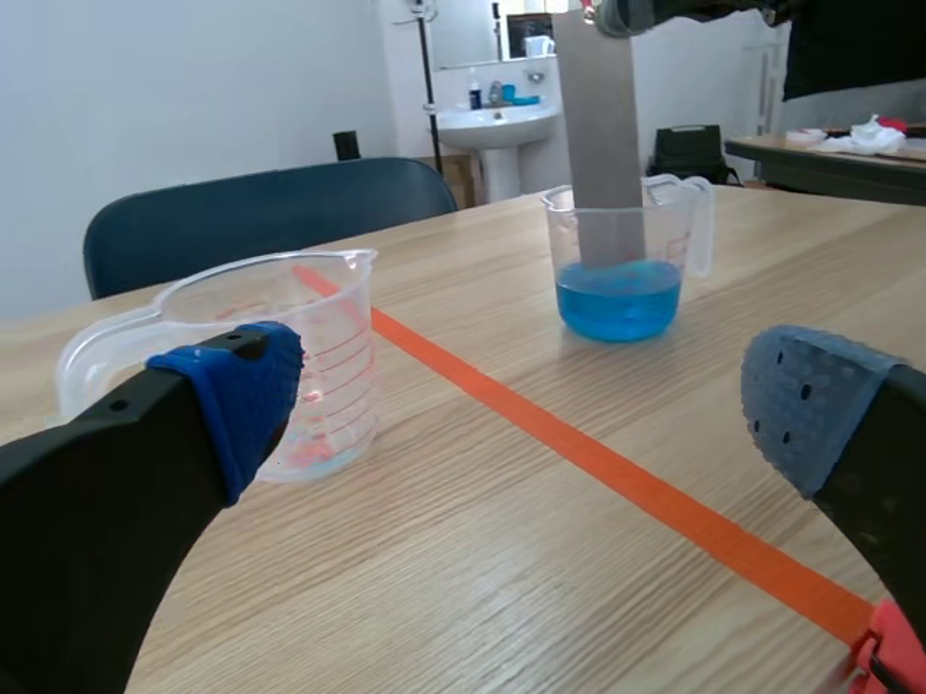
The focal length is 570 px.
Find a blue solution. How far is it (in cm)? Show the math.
Location: (625, 302)
Opposite edges: (557, 300), (677, 300)
Size in pixels = 677 - 557 = 120 px
Actual size ≈ 7.3 cm
Depth = focal length × actual size / size in pixels = 570 × 7.3 / 120 = 34.7 cm
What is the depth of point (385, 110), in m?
2.487
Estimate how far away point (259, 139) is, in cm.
220.8
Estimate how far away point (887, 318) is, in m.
0.357
